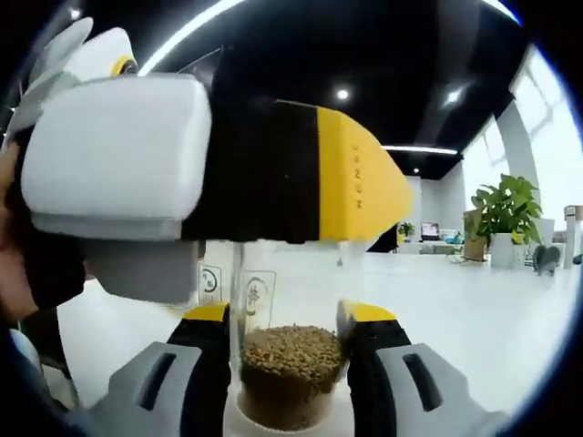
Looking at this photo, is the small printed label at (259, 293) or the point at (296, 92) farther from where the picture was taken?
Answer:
The more distant is the point at (296, 92).
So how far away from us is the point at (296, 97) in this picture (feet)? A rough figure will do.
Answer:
About 9 feet from the camera.
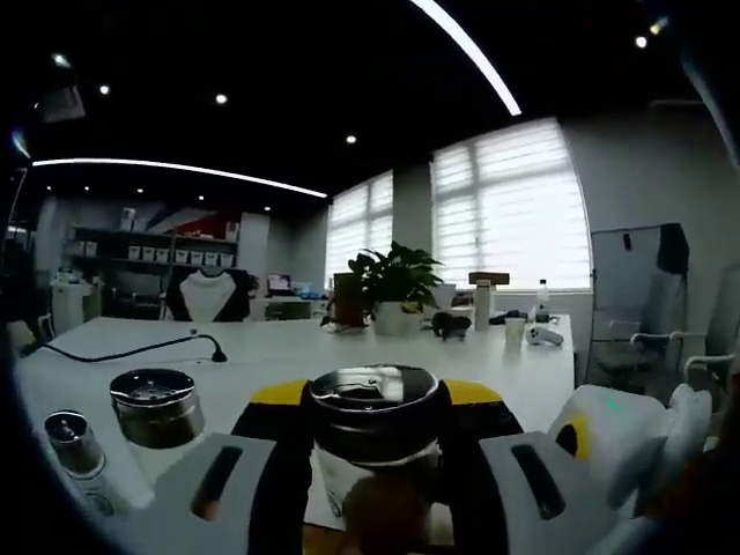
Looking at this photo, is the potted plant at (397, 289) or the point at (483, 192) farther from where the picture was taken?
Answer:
The more distant is the point at (483, 192).
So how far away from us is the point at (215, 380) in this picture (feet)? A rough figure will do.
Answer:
About 1 foot from the camera.
